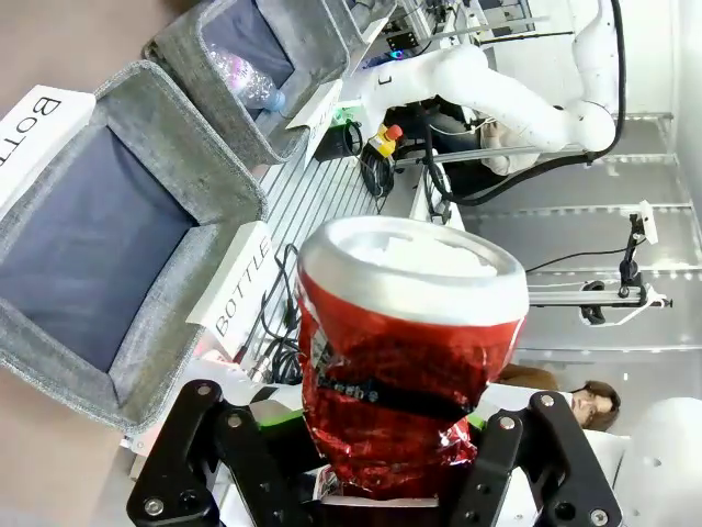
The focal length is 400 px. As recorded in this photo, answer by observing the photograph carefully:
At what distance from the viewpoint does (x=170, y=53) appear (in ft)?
1.176

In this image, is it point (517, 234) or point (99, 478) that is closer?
point (99, 478)

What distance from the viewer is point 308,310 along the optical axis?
0.324 ft

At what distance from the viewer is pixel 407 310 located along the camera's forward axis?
8.3 centimetres

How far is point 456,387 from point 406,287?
0.091ft

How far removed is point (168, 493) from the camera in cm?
7.6

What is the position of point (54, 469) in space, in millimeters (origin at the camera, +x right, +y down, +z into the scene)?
(-309, 208, 290)

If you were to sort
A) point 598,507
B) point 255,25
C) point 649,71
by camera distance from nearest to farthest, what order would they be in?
1. point 598,507
2. point 255,25
3. point 649,71

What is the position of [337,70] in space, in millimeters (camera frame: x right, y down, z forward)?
(-24, -335, 613)

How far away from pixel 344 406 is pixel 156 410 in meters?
0.296

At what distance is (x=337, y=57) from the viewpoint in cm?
60.3

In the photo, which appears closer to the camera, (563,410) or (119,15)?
(563,410)

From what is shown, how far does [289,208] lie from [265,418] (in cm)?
68.3

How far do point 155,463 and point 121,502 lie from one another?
0.422 metres

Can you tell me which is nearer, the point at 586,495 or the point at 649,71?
the point at 586,495

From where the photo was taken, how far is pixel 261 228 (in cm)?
42.9

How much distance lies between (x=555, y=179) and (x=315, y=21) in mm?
3364

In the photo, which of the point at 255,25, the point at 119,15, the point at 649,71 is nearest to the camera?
the point at 119,15

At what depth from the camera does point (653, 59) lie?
2.285 meters

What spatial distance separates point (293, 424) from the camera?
107 mm

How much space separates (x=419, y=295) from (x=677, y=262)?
3.428 meters

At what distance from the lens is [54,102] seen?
0.239 metres

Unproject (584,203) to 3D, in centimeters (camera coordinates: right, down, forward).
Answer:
(202.8, -57.4, 302.5)
